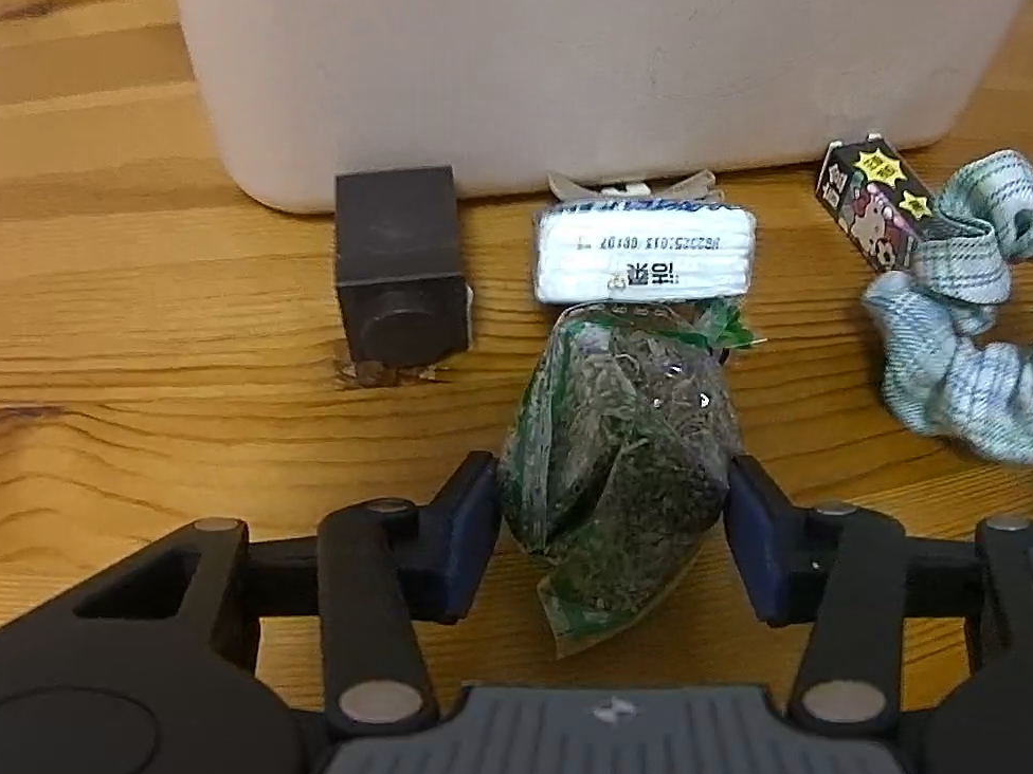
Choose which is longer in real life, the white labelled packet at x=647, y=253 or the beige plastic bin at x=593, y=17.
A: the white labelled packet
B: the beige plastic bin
B: the beige plastic bin
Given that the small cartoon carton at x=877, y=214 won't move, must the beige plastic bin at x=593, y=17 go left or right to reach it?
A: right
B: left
A: right
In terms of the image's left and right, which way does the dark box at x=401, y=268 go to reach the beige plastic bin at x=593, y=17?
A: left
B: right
B: right
